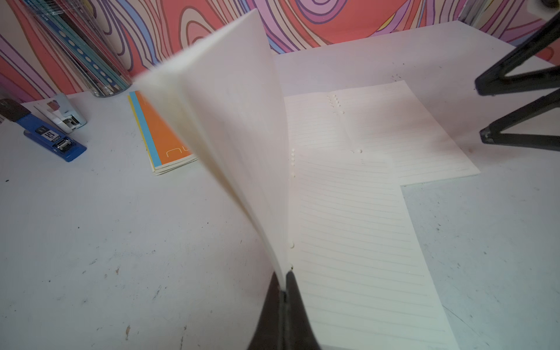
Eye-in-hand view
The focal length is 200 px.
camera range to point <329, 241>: 22.2 cm
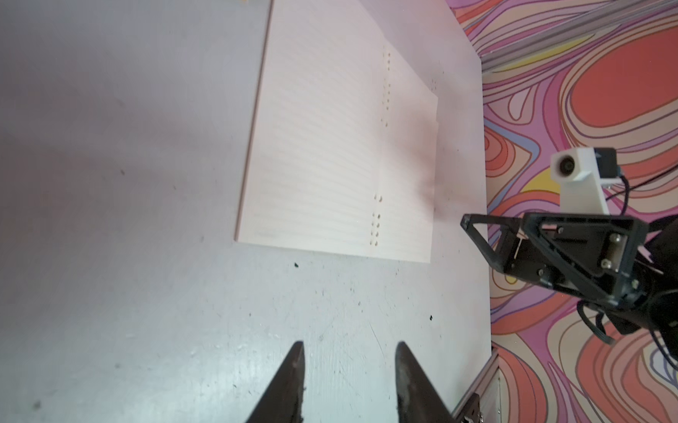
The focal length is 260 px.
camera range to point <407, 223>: 33.3 cm
